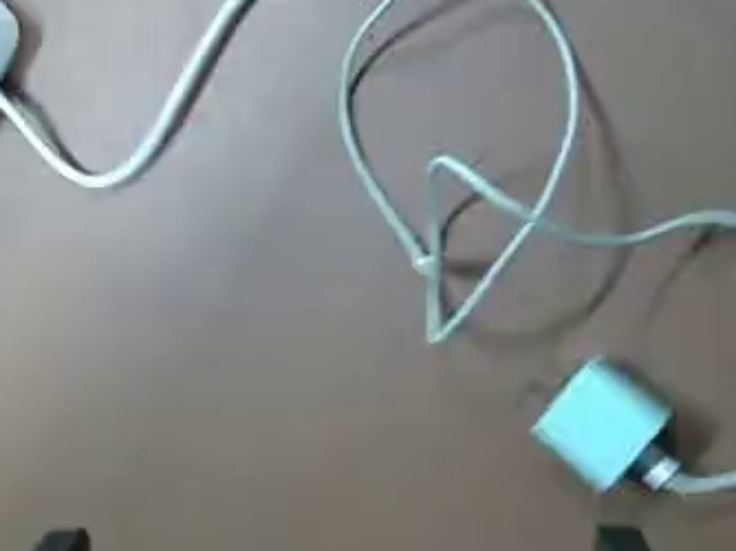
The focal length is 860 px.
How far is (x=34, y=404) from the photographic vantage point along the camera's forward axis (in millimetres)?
575

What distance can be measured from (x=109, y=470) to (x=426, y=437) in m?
0.223

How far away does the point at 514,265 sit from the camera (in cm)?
41.5

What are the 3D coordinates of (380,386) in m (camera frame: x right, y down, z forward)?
(0.007, 0.059, 0.455)

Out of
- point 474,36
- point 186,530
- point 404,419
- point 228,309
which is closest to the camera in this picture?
point 474,36

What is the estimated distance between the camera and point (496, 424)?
1.403 ft

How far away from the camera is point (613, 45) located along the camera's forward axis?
1.248 ft

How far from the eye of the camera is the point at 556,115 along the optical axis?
39.6cm

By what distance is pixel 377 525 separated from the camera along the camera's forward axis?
0.465 meters

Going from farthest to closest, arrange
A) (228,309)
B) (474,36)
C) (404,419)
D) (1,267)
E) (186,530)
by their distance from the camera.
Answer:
(1,267)
(186,530)
(228,309)
(404,419)
(474,36)

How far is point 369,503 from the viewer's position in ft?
1.530

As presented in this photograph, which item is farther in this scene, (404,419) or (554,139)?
(404,419)

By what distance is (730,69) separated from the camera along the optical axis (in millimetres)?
359

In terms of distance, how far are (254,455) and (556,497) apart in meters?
0.176

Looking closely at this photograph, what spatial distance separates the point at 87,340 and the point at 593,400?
12.83 inches

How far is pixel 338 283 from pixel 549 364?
12.1 centimetres

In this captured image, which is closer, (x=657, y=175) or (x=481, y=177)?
(x=657, y=175)

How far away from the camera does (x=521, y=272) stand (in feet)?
1.356

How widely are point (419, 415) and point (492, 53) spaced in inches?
7.36

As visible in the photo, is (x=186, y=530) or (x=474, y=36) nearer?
(x=474, y=36)

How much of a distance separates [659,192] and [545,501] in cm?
16.0

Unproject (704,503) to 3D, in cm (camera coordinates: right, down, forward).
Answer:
(15.3, 10.3, 38.6)

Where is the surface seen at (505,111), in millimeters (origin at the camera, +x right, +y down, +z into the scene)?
(67, -79, 407)
